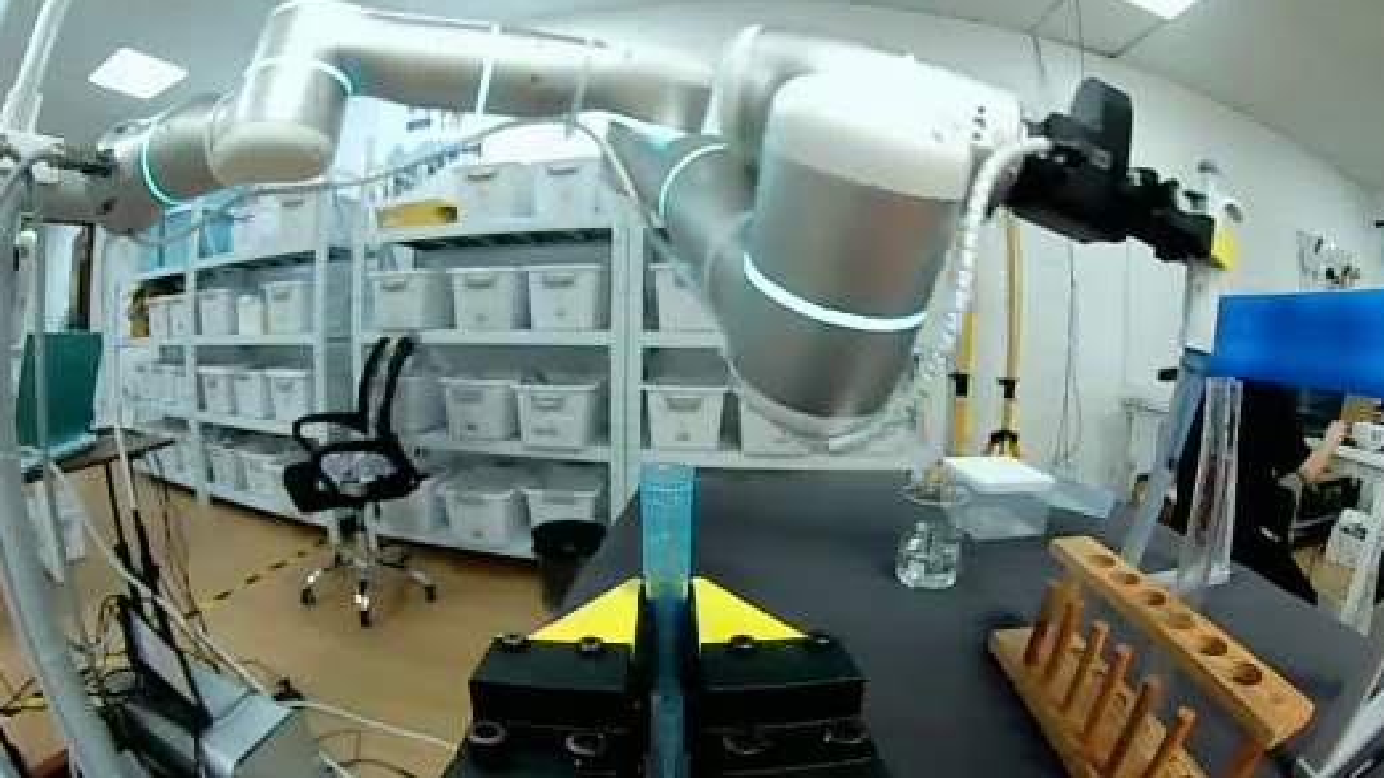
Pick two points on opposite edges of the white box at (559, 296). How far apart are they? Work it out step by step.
Actual span ≈ 27.9 cm
Edges: (529, 296), (604, 296)
Span in pixels = 604 − 529 = 75 px
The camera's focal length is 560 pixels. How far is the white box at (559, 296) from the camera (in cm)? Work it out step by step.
Distance from the camera = focal length × actual span / span in pixels = 560 × 27.9 / 75 = 208.3 cm
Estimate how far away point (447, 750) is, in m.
1.04
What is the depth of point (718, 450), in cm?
197.0
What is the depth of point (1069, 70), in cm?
207.0
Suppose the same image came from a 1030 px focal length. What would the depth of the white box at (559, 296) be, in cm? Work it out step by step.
Distance from the camera = focal length × actual span / span in pixels = 1030 × 27.9 / 75 = 383.2 cm
